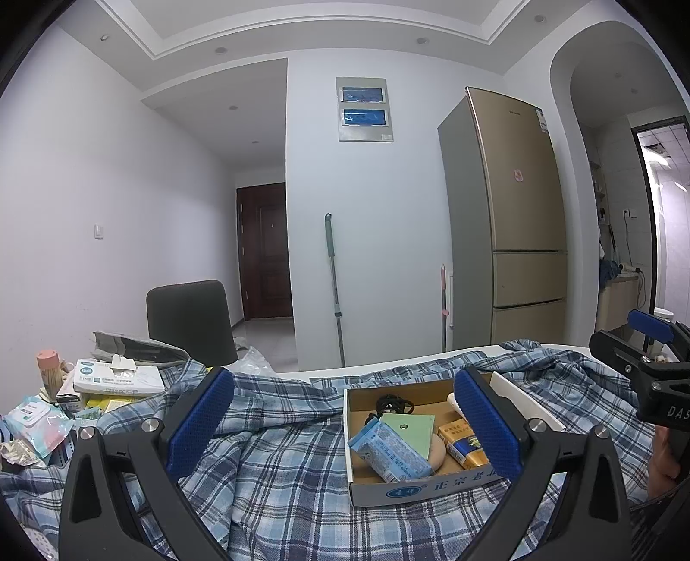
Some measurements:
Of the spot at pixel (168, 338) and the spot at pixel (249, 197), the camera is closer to the spot at pixel (168, 338).
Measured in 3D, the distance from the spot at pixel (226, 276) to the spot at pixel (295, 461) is 3.646 m.
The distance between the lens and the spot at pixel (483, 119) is 0.909 m.
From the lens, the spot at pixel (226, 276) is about 3.500 m away.
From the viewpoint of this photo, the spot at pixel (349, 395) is 0.355 m away.
